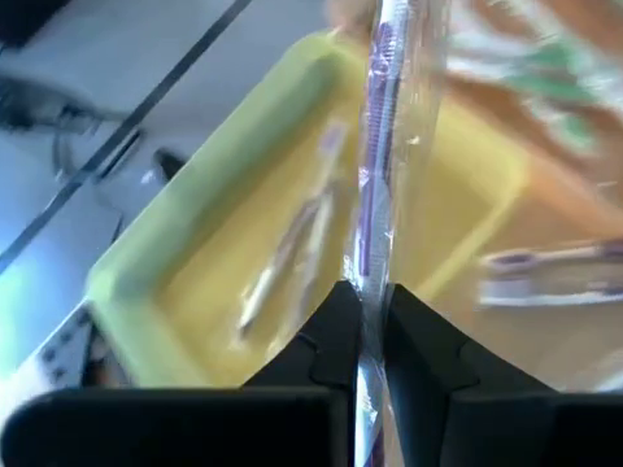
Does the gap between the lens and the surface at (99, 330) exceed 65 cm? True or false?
false
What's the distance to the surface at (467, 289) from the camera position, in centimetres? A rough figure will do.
I'd estimate 26 cm.
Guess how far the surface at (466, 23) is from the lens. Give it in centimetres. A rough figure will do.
It's about 31 cm away.
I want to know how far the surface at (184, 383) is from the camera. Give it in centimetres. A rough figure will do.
The camera is 30 cm from the surface at (184, 383).
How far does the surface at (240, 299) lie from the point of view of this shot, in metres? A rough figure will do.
It's roughly 0.31 m from the lens.
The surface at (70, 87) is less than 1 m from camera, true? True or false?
false
